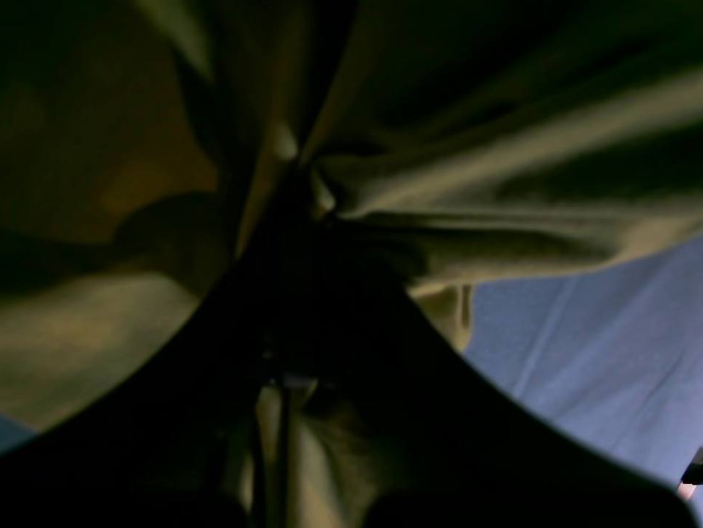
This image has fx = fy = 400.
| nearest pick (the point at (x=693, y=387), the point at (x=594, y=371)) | The point at (x=594, y=371). |
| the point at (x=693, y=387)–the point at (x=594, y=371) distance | 15.3 cm. |
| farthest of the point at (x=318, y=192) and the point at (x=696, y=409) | The point at (x=696, y=409). |
